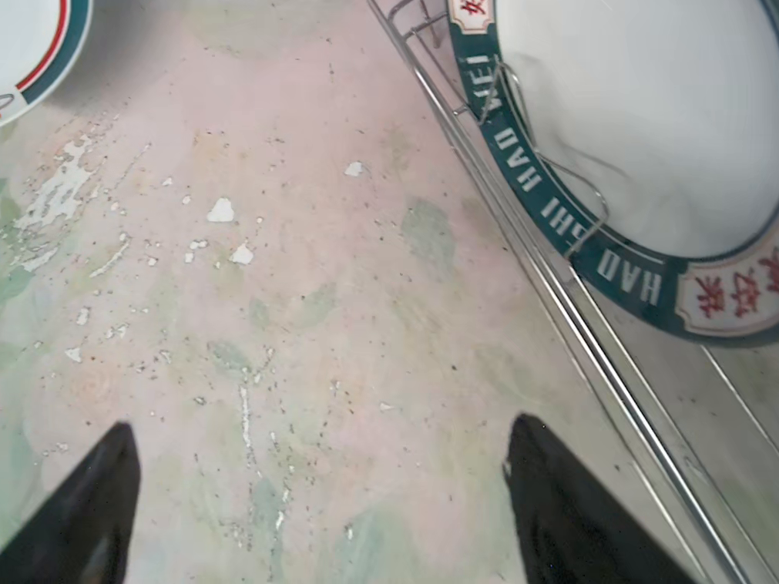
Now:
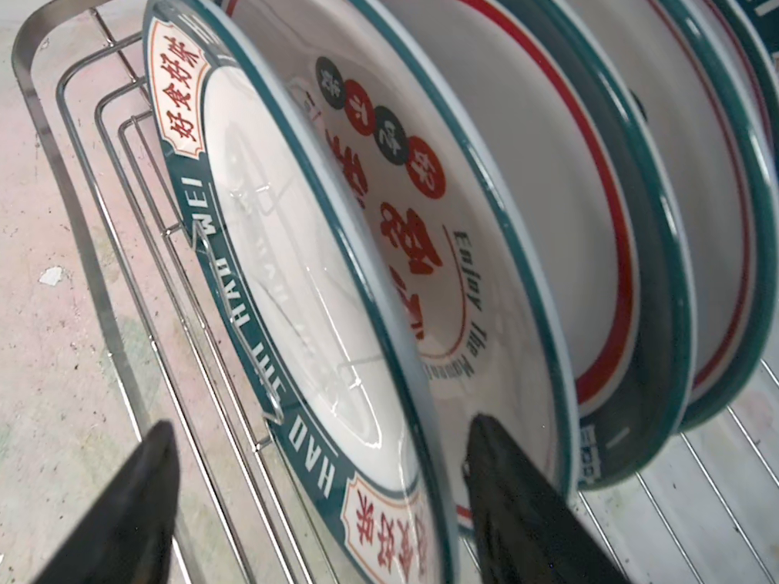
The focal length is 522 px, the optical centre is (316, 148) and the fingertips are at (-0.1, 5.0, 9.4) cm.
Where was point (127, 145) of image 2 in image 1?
[411, 51]
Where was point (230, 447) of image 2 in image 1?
[532, 301]
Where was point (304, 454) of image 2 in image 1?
[620, 280]
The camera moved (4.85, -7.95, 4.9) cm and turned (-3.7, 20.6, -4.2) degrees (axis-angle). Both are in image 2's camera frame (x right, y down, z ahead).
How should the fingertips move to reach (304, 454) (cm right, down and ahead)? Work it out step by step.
Same point in image 1: (620, 280)
Lens distortion: small
Without the rotation = (620, 280) rotated by (3.7, -20.6, 4.2) degrees = (395, 243)
Shift in y = 243 - 454 = -211 px
Pixels from centre = 243 - 148 = 95 px
Depth = (focal length × move down - pixels from centre × move ahead) / shift = (522 × (-7.95) - 95 × 4.9) / (-211) = (-4149.9 - 465.5) / (-211) = -4615.4 / (-211) = 21.9 cm
Right of the camera ≈ -0.5 cm
Down from the camera ≈ 12.0 cm
Offset = (right, down, depth) - fingertips = (-0.5, 12.0, 21.9) - (-0.1, 5.0, 9.4) = (-0.4, 7.0, 12.5) cm
Between the fingers? no
